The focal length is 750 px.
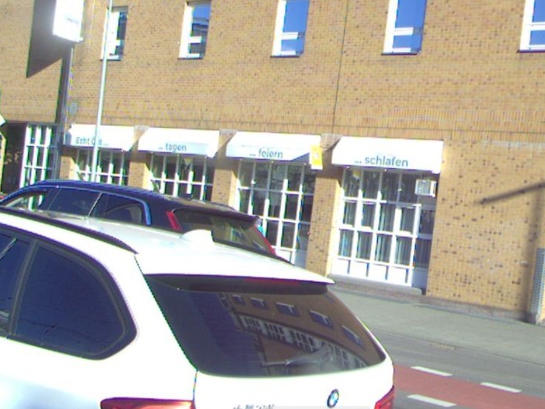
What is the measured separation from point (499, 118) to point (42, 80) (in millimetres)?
18512

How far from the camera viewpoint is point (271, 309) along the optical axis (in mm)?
2740

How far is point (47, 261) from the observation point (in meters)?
3.11

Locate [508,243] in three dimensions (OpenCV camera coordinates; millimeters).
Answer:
(5615, 881, 17247)

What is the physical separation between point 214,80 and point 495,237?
10506mm

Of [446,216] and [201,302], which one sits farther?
[446,216]

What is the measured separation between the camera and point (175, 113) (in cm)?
2486

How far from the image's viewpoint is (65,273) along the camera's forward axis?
2.98m

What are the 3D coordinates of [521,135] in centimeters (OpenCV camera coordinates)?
(593, -160, 1728)

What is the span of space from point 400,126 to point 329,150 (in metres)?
2.31

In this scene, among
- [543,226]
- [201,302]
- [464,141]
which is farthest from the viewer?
[464,141]

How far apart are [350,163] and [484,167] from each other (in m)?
3.70

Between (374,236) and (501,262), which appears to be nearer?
(501,262)

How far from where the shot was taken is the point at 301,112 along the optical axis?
21.6m

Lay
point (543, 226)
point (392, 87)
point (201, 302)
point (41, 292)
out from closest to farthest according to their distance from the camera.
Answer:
point (201, 302) → point (41, 292) → point (543, 226) → point (392, 87)

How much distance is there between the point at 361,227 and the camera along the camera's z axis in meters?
20.3

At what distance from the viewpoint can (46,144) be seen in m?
29.6

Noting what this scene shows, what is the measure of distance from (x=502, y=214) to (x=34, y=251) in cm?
1562

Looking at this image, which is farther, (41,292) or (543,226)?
(543,226)

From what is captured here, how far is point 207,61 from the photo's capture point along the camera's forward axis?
24.2m

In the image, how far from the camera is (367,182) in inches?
807

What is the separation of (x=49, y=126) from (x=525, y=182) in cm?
1899

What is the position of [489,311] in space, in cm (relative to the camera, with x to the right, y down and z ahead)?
(522, 246, 1735)
